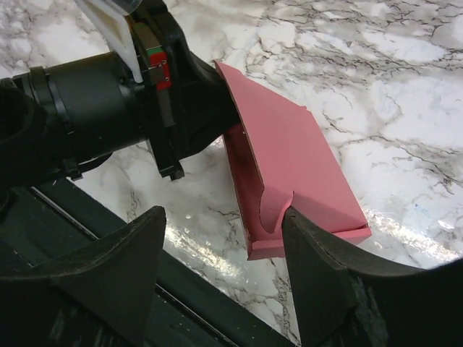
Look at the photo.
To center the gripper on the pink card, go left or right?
Right, I think.
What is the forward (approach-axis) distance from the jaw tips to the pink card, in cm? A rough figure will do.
3 centimeters ahead.
